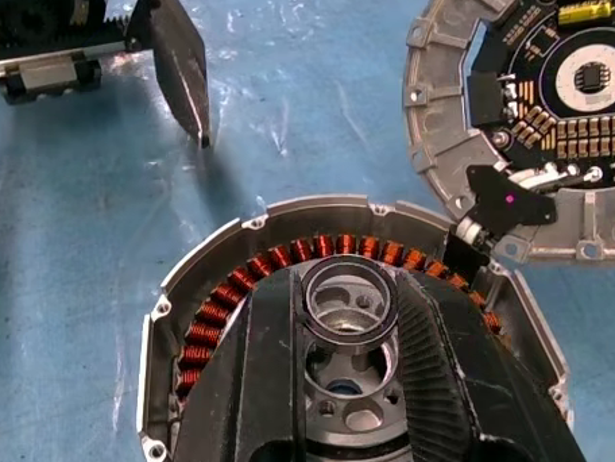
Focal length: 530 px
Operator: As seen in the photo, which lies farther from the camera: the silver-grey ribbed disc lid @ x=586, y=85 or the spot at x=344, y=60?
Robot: The spot at x=344, y=60.
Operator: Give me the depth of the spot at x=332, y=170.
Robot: 20.9 centimetres.
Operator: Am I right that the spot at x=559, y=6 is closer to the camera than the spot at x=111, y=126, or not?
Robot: Yes.
